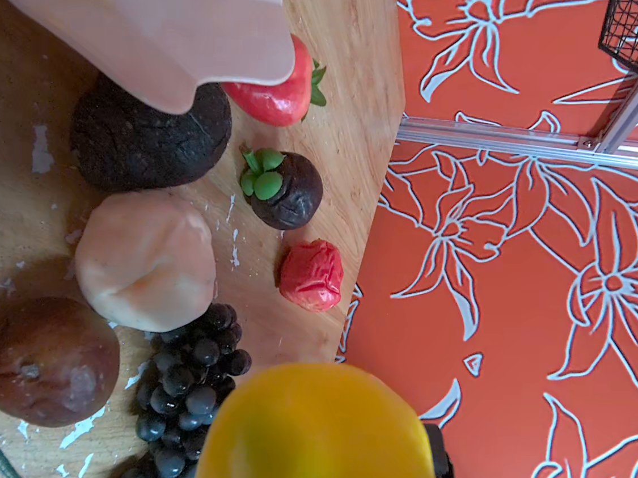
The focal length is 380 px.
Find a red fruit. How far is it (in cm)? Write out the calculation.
Pixel: (312, 271)
Opposite edges: (279, 271), (342, 279)
Size in the image = √((342 - 279)² + (279 - 271)²) = 64 px
Actual size ≈ 6.8 cm
Distance = focal length · actual size / size in the image = 380 · 6.8 / 64 = 40.4 cm
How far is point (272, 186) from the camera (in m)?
0.29
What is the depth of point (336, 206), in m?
0.55
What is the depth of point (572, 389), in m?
0.67
